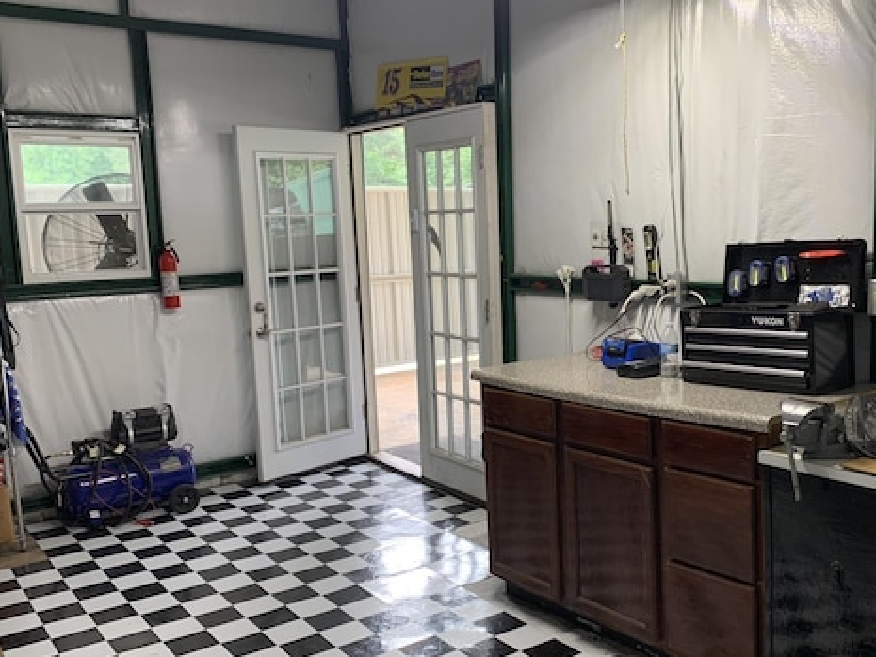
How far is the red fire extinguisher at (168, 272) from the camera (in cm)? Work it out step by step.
Endpoints: (167, 241), (171, 310)
Physical size ≈ 39.8 cm
Apparent size = √((171 − 167)² + (310 − 241)²) = 69 px
Focal length ≈ 900 px
Distance from the camera = focal length × physical size / apparent size = 900 × 39.8 / 69 = 519.1 cm
